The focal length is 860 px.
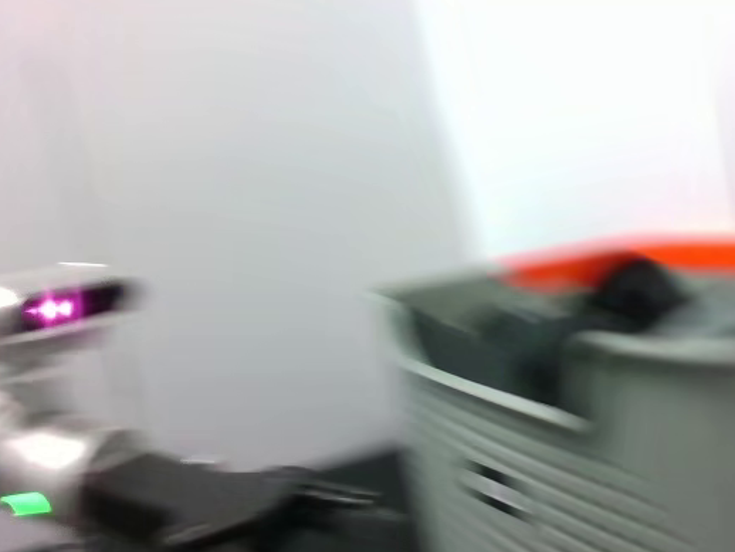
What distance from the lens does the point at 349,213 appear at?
2.975ft

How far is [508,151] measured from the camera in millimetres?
855

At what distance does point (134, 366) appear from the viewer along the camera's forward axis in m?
0.806

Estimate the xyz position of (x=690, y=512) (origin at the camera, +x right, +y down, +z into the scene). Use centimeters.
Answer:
(11.8, 8.7, 31.3)

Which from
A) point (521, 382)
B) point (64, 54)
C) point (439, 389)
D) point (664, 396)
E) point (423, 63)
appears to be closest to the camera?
point (664, 396)

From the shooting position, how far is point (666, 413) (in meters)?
0.309

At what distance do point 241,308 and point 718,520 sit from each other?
60.4cm

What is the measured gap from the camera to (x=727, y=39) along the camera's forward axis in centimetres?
62.7

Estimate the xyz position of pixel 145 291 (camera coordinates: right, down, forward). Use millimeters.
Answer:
(-205, 14, 809)

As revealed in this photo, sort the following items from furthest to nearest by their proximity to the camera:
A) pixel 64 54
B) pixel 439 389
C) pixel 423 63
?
pixel 423 63 > pixel 64 54 > pixel 439 389

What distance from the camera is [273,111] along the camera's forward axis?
865 millimetres

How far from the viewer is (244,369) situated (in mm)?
855

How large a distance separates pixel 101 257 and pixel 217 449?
0.215m

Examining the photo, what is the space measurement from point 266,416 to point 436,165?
32.9cm

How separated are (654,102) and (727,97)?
0.068 meters

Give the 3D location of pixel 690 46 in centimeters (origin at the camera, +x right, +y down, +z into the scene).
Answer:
(24.9, -17.8, 65.6)

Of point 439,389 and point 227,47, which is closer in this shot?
point 439,389

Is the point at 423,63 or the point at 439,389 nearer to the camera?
the point at 439,389

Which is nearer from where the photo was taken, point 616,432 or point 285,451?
point 616,432

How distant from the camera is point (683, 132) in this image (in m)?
0.681

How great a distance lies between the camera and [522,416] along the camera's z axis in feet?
1.280

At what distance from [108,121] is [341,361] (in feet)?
1.075

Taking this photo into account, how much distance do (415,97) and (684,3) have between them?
0.348 meters
